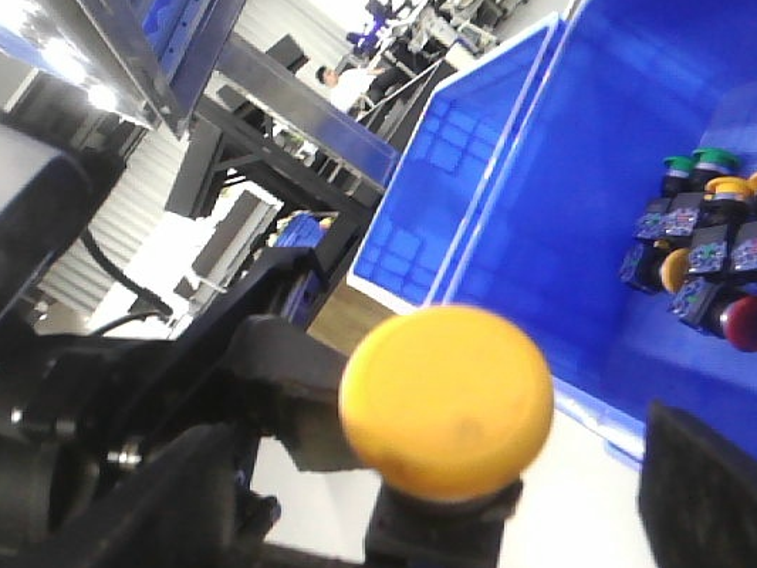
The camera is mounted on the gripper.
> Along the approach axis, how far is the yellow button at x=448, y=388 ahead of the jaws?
0.9 cm
